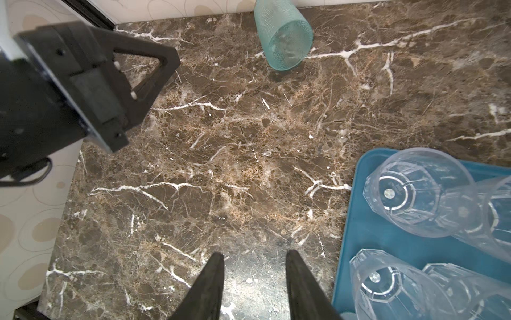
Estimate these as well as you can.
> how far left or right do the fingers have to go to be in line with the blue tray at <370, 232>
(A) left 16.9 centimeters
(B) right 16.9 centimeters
(B)
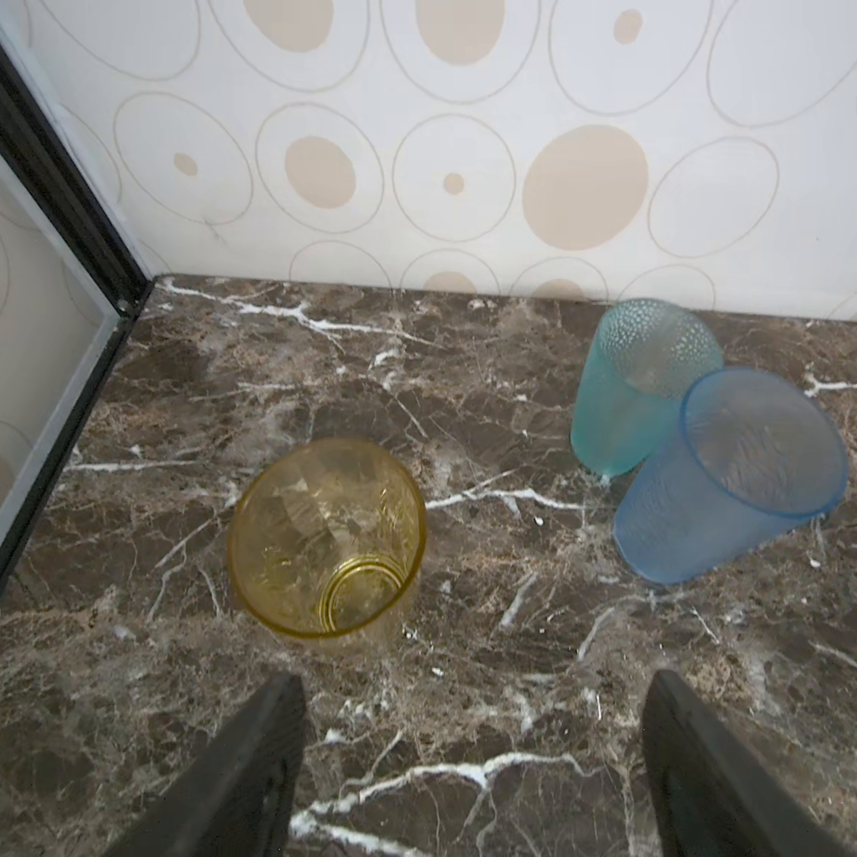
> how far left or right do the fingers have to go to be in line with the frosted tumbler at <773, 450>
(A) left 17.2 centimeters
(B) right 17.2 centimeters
(B)
